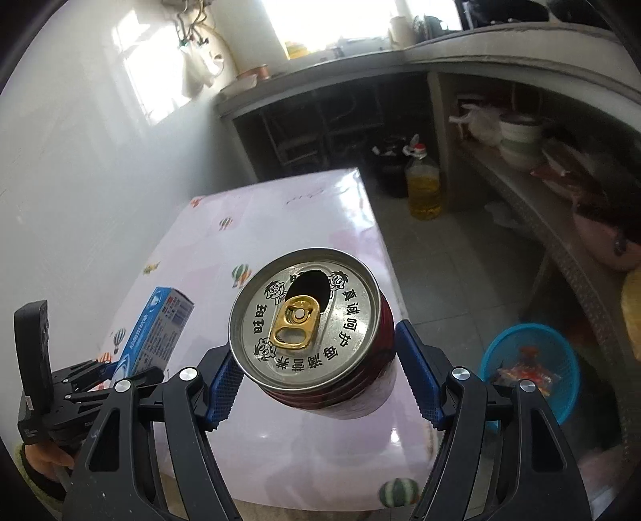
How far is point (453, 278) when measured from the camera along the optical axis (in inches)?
31.53

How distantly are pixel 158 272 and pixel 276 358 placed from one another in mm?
506

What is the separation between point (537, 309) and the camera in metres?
0.516

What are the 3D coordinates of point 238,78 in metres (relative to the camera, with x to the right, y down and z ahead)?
(-0.547, -1.137, 1.127)

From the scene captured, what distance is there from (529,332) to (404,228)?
0.757 m

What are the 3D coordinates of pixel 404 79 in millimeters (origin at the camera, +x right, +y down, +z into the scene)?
(421, -1013, 1037)

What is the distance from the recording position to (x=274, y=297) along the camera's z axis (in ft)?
0.341

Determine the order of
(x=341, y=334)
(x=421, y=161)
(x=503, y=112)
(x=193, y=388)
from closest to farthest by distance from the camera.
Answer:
(x=193, y=388), (x=341, y=334), (x=503, y=112), (x=421, y=161)

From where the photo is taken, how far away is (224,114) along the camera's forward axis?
3.330 feet

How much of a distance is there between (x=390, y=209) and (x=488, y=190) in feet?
1.675

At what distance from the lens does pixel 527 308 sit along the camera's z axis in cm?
52.9

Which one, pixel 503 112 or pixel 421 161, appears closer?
pixel 503 112

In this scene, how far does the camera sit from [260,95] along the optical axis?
0.957 m

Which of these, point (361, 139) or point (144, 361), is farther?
point (361, 139)

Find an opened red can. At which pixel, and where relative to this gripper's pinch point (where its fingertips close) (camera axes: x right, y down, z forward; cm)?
[308,320], offset (-0.8, -1.6, -4.1)

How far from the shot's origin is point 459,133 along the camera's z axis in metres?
0.779

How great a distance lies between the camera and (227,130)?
1.097m

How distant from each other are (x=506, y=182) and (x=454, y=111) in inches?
16.57
